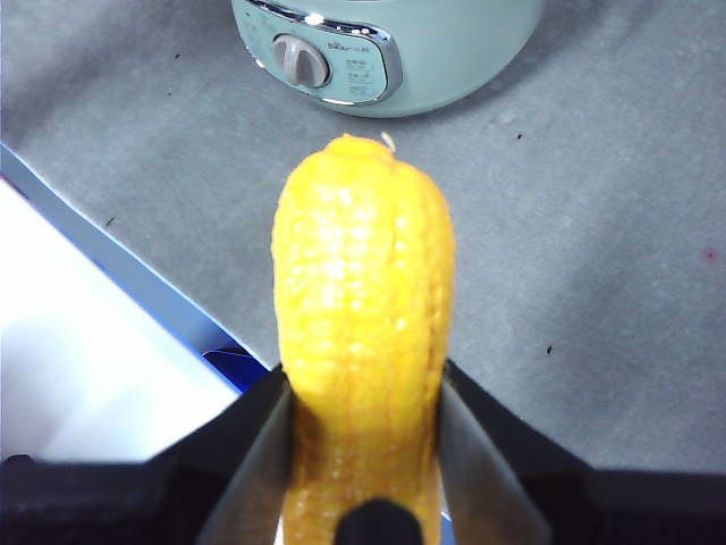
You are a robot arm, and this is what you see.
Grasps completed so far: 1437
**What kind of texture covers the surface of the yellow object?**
Bumpy, like rows of kernels

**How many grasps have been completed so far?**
1437 grasps

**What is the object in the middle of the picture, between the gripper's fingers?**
An ear of corn

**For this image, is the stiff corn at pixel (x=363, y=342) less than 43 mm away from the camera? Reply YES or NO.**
NO

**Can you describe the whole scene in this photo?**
A bright yellow ear of corn is at the gripper, above a grey surface with a few small dark specks. At the top is part of a pale green appliance with a knob and silver trim. A white area with a blue edge fills the lower left.

